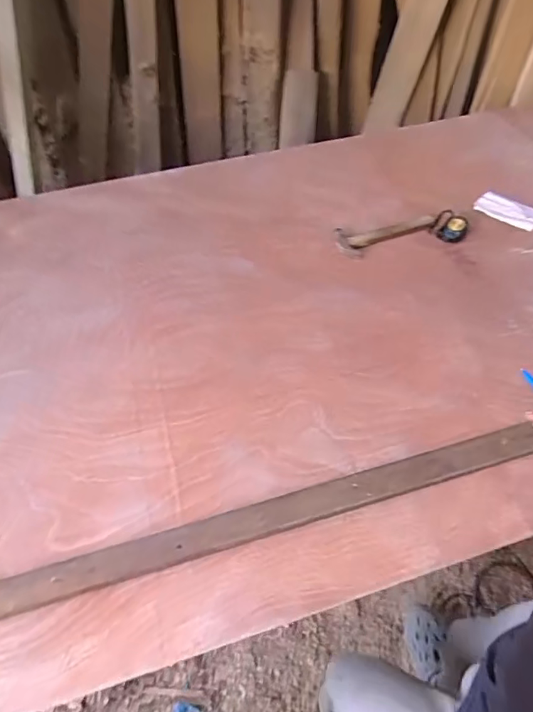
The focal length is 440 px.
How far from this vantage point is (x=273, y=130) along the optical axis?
1.912m

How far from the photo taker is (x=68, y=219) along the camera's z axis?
3.930 ft

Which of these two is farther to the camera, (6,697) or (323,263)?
(323,263)

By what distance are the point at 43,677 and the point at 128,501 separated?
239mm

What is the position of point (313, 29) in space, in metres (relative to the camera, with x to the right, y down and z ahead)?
(0.190, -1.310, 1.762)

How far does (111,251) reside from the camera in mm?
1115

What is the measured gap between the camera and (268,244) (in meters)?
1.099

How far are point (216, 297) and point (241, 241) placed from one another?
0.187 meters

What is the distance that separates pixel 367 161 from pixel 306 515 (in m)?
0.968

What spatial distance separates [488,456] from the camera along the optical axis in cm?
71.0

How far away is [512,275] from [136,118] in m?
1.712

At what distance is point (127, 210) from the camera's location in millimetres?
1194

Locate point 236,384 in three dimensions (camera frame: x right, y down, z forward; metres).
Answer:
(-0.057, 0.055, 0.860)

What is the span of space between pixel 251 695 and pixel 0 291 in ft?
3.908

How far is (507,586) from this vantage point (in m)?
1.276

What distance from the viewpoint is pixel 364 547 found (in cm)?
65.5

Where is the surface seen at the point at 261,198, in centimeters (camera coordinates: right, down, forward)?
(-1.1, -42.6, 118.8)

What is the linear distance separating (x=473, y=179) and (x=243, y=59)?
45.60 inches

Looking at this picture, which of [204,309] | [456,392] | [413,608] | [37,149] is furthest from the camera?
[37,149]

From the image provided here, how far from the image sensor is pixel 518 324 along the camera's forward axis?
887 millimetres

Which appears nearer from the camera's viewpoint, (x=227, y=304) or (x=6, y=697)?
(x=6, y=697)

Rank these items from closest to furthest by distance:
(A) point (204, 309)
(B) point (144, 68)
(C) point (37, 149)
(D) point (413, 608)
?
(A) point (204, 309)
(D) point (413, 608)
(B) point (144, 68)
(C) point (37, 149)
